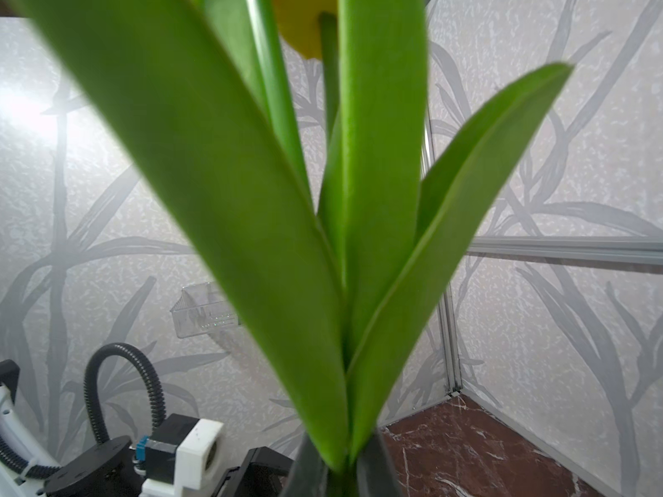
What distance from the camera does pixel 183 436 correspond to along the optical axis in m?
0.207

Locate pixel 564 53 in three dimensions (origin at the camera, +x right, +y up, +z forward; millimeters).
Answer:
(367, 287, 437)

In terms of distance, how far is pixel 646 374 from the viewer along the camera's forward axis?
407 mm

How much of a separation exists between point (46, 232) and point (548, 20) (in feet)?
3.182

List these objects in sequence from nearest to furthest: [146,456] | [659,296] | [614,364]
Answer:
[146,456], [659,296], [614,364]

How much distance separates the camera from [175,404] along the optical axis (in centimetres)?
64.5

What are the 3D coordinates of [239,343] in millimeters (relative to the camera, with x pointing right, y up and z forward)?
(-218, -210, 677)

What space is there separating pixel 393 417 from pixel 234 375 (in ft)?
1.478

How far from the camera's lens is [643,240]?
36.1 cm

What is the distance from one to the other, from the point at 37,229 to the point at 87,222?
0.082m

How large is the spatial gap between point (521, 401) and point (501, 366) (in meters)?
0.076

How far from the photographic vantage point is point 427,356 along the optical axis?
81.4 cm

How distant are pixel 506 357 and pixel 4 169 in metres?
1.096

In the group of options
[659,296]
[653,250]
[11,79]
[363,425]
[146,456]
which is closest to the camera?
[363,425]

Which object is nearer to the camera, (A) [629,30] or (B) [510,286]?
(A) [629,30]

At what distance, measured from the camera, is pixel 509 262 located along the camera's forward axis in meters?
0.597

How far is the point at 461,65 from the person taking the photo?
62.5 centimetres

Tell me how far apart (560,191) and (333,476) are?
58.8 centimetres

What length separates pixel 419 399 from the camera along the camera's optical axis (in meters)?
0.811

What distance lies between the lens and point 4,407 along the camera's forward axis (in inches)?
12.40

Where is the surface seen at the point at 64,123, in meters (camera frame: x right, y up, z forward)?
(-0.522, 0.230, 0.570)

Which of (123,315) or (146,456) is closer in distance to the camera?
(146,456)

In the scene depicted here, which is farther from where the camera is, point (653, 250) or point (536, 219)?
point (536, 219)
